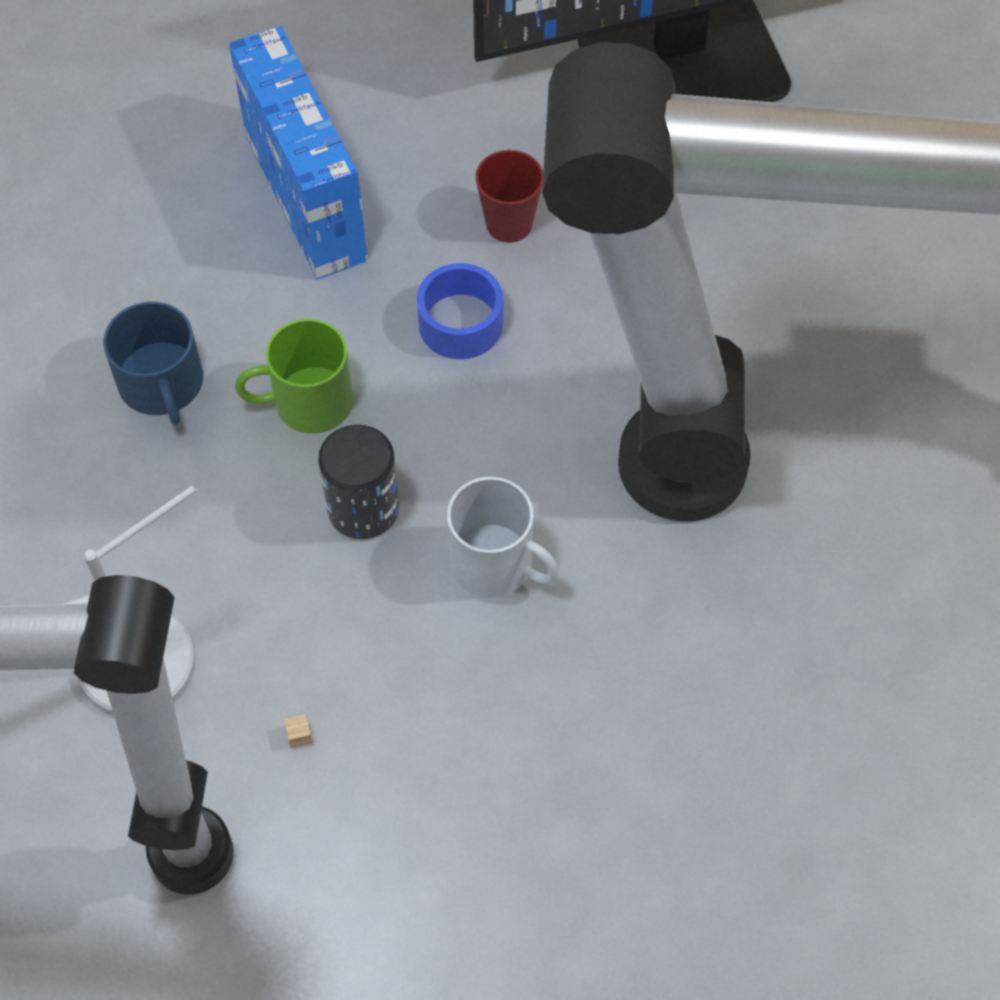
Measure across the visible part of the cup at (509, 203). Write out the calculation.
Real size ≈ 10.0 cm
Opposite edges: (509, 150), (509, 242)
Size in the image = 242 − 150 = 92 px
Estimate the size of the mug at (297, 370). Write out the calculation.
Real size ≈ 11.1 cm
Opposite edges: (267, 345), (349, 413)
Size in the image = √((349 − 267)² + (413 − 345)²) = 107 px
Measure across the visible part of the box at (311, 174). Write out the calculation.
Real size ≈ 26.8 cm
Opposite edges: (243, 38), (356, 264)
Size in the image = √((356 − 243)² + (264 − 38)²) = 253 px
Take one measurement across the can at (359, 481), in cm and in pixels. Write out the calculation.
Real size ≈ 7.2 cm
Opposite edges: (323, 487), (396, 475)
Size in the image = √((396 − 323)² + (487 − 475)²) = 74 px
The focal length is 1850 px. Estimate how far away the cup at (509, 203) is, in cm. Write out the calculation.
Distance from the camera = focal length × real size ÷ size in the image = 1850 × 10.0 ÷ 92 = 201.1 cm
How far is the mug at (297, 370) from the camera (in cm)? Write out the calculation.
Distance from the camera = focal length × real size ÷ size in the image = 1850 × 11.1 ÷ 107 = 191.9 cm
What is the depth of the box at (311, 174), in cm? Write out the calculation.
Distance from the camera = focal length × real size ÷ size in the image = 1850 × 26.8 ÷ 253 = 196.0 cm
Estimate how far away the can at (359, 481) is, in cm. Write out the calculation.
Distance from the camera = focal length × real size ÷ size in the image = 1850 × 7.2 ÷ 74 = 180.0 cm
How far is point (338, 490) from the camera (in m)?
1.79
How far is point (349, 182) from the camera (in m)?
1.91
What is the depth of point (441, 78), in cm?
216.3
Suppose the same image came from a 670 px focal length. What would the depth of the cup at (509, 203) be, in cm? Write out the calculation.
Distance from the camera = focal length × real size ÷ size in the image = 670 × 10.0 ÷ 92 = 72.8 cm
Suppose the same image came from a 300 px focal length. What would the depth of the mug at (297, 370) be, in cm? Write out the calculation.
Distance from the camera = focal length × real size ÷ size in the image = 300 × 11.1 ÷ 107 = 31.1 cm
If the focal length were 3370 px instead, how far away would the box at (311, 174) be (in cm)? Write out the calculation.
Distance from the camera = focal length × real size ÷ size in the image = 3370 × 26.8 ÷ 253 = 357.0 cm
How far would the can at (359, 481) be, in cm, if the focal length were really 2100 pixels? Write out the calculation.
Distance from the camera = focal length × real size ÷ size in the image = 2100 × 7.2 ÷ 74 = 204.3 cm
